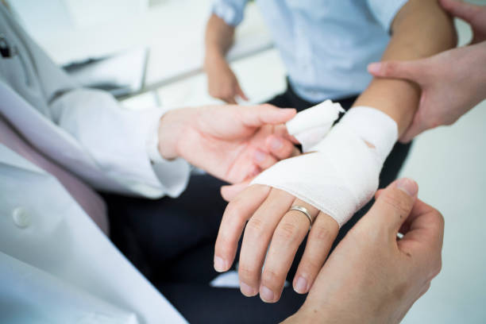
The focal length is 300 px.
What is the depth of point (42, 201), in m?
0.304
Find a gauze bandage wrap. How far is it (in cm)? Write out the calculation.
Position in the image: (339, 164)
Endpoints: (293, 194), (396, 126)
Apparent size = sqrt((396 - 293)^2 + (194 - 126)^2) = 123 px
Physical size: about 11.0 cm
Distance from the camera = focal length * physical size / apparent size = 300 * 11.0 / 123 = 26.8 cm
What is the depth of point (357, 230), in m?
0.235
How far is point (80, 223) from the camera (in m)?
0.317
